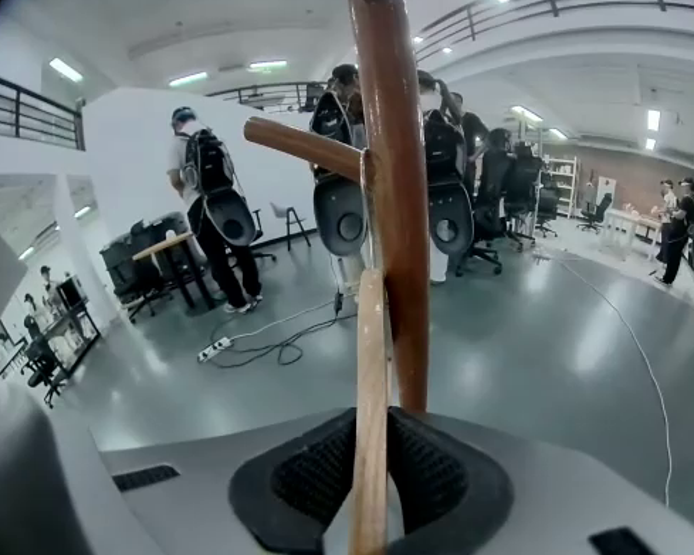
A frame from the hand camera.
When the surface at 453,149 and the surface at 571,381 are compared by distance to the camera, the closer is the surface at 571,381.
The surface at 496,317 lies at roughly 120 cm from the camera.
Straight-line distance, the surface at 571,381 to the surface at 314,243: 358 cm.
The distance from the camera to the surface at 180,356 comes out to 145 cm.
The distance from the camera to the surface at 314,243 is 364 cm.
In this photo, of the surface at 347,320 and the surface at 179,261, the more distant one is the surface at 179,261.
